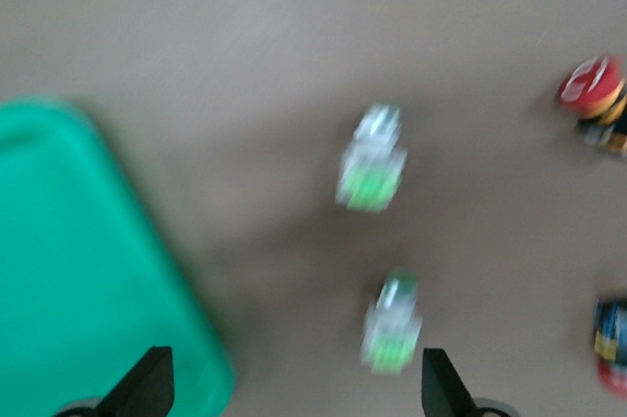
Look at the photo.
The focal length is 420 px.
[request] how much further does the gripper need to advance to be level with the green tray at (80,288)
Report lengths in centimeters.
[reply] 15.2 centimeters
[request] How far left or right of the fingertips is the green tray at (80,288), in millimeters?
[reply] left: 175 millimeters
